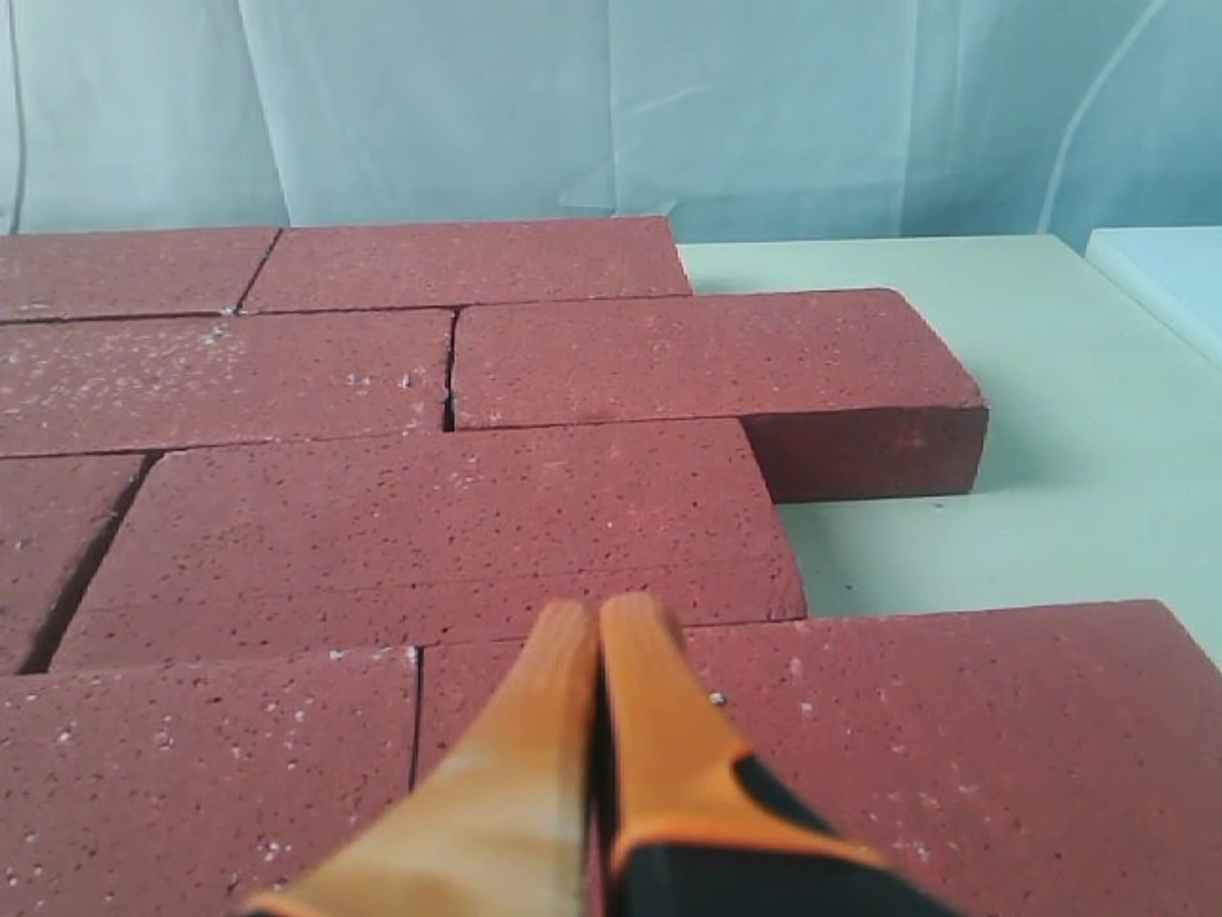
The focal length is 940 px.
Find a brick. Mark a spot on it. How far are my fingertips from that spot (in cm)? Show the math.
Where the fingertips would meet: at (604, 668), depth: about 12.0 cm
Brick: at (860, 409), depth: about 40.6 cm
Forward = object depth - fingertip depth = 40.6 - 12.0 = 28.6 cm
Right of the fingertips: about 10.9 cm
Down from the fingertips: about -3.6 cm
Distance = sqrt(forward^2 + right^2 + down^2) = sqrt(28.6^2 + 10.9^2 + (-3.6)^2) = 30.8 cm
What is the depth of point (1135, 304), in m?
0.602
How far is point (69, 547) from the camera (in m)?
0.331
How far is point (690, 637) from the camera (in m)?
0.287
